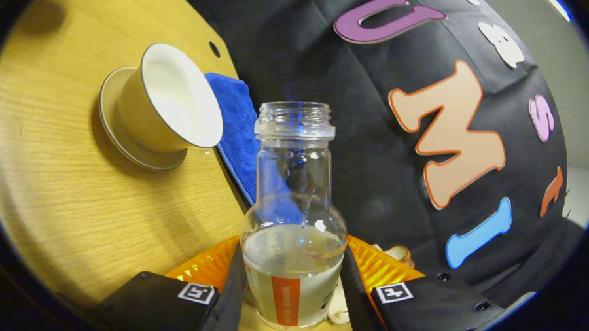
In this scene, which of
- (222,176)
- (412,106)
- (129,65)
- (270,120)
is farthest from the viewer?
(412,106)

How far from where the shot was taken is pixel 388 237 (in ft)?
1.637

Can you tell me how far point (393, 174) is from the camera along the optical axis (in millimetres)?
490

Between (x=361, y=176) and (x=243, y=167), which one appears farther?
(x=361, y=176)

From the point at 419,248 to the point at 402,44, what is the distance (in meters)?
0.668

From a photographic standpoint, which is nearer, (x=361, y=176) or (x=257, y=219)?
(x=257, y=219)

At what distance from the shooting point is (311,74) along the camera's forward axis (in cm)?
52.8

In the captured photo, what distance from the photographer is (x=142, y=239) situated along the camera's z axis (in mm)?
117

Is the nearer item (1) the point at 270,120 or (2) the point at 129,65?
(1) the point at 270,120

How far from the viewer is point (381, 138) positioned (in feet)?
1.617

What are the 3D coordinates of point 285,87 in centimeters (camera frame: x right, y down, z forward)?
(-2.8, -25.1, 55.1)

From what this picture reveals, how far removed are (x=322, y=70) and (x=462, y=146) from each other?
0.471m

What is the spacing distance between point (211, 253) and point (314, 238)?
6.4cm

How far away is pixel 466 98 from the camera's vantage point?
42.0cm

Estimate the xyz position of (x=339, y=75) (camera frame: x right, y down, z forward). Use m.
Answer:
(0.125, -0.275, 0.507)

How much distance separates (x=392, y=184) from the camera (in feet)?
1.615

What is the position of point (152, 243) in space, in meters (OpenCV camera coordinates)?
(-0.110, 0.072, 0.124)

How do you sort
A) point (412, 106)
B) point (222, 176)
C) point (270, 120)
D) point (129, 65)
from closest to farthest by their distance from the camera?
point (270, 120) → point (129, 65) → point (222, 176) → point (412, 106)

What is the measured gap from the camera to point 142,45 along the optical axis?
0.184 metres

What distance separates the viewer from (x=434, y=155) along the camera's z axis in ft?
1.506

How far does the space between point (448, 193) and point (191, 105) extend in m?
0.609

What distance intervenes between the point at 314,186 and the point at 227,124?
0.269 meters

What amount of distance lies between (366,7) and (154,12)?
647 mm
